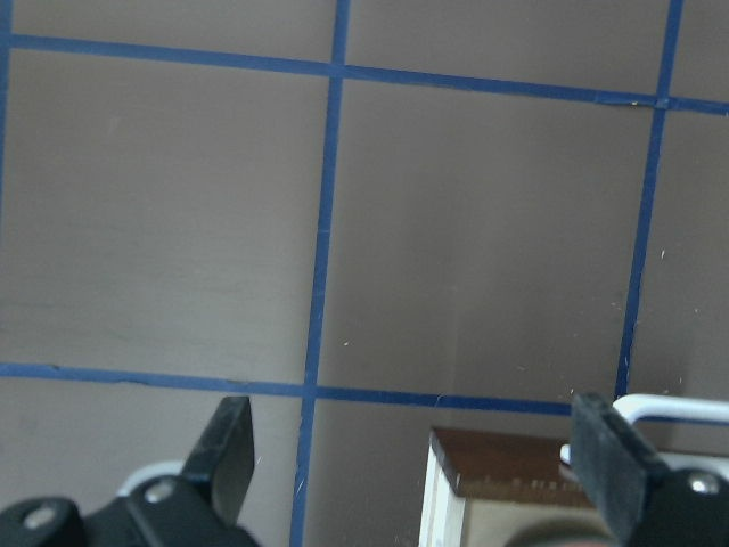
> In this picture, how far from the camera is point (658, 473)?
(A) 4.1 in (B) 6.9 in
A
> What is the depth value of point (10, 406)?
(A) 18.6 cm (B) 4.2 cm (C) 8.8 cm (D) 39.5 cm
D
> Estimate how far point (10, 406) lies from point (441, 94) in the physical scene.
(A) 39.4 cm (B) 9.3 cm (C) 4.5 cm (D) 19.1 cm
A
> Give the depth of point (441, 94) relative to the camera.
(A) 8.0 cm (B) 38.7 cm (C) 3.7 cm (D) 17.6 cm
B
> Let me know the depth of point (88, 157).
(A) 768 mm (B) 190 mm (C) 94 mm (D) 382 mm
D
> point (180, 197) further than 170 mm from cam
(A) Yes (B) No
A
